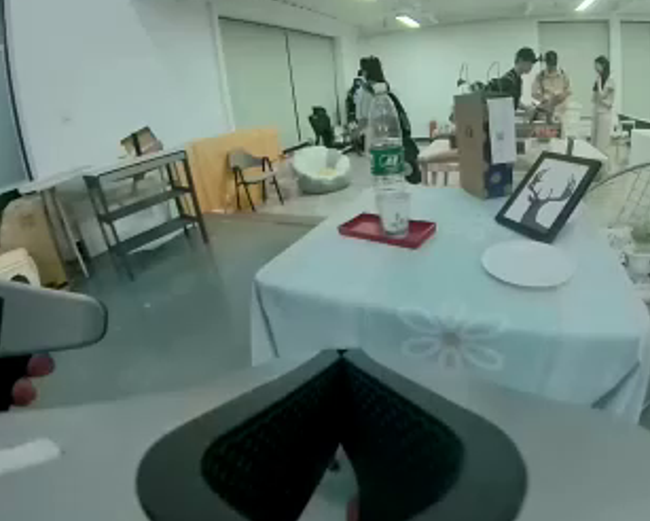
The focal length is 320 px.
Question: Tell me the distance between the tray @ x=367, y=229 and pixel x=331, y=102. Report lengths in feet. Just the number.
Answer: 17.7

Question: Estimate depth: the tray @ x=367, y=229. Report lengths in feet. Just the number.
Answer: 2.3

Question: How far back from the lens is pixel x=77, y=34 in feet? Just the number.
Answer: 6.6

Question: Estimate the true distance between pixel x=60, y=191 and pixel x=316, y=337. Report lengths in feet. Just the number.
Answer: 9.1

